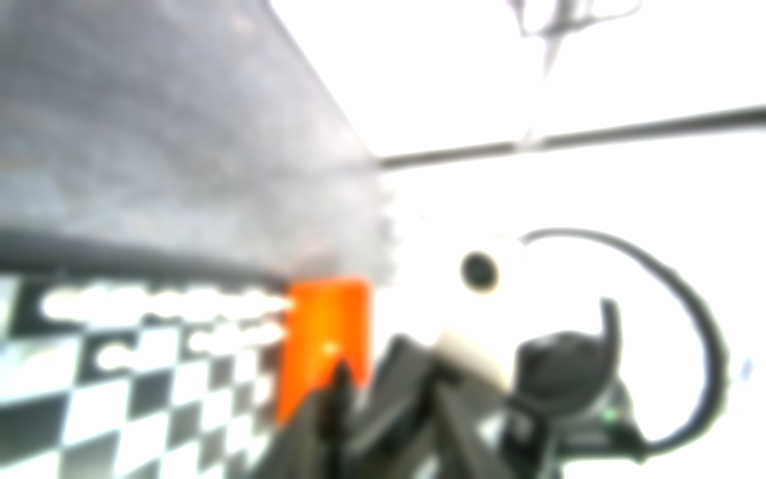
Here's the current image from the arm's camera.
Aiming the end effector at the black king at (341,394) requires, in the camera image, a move up.
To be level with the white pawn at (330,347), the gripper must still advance 295 millimetres.
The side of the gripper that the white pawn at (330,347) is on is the left.
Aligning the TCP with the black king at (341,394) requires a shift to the left.
